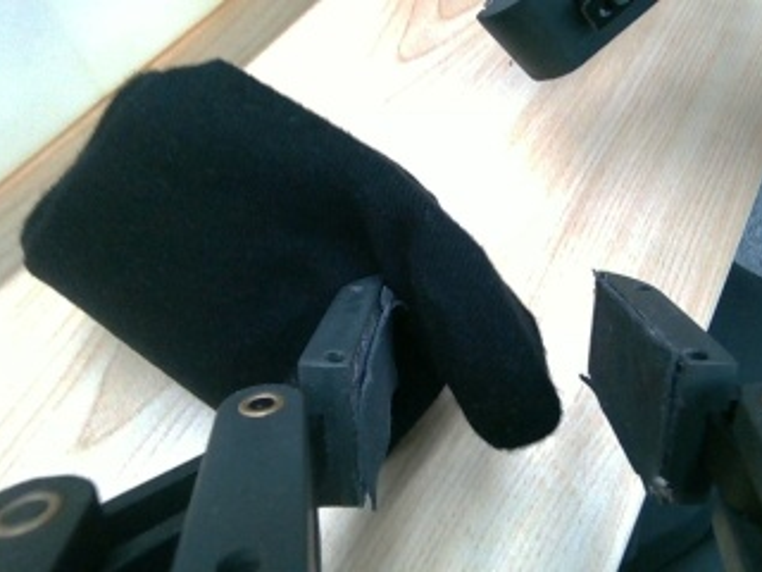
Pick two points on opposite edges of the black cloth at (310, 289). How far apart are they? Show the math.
True span ≈ 9.3 cm
Edge pixels: (94, 134), (525, 444)
Span in pixels = √((525 - 94)² + (444 - 134)²) = 531 px
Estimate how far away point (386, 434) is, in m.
0.092
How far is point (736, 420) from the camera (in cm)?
6.7
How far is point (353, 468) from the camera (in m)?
0.074
